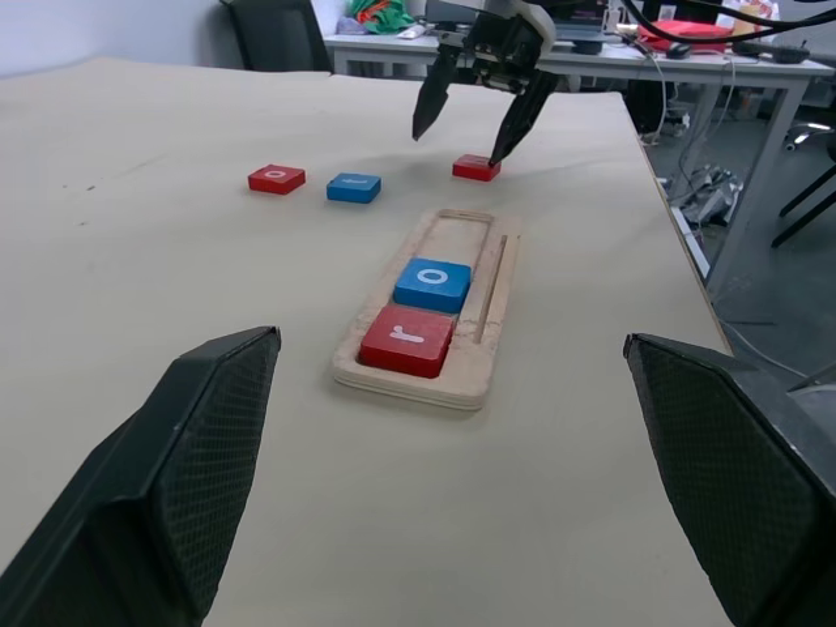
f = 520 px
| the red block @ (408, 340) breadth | 1.2 in. |
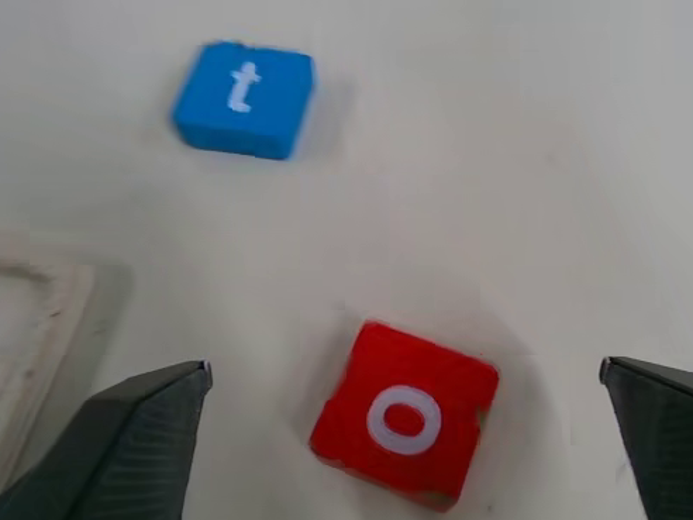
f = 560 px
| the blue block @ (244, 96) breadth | 1.4 in. |
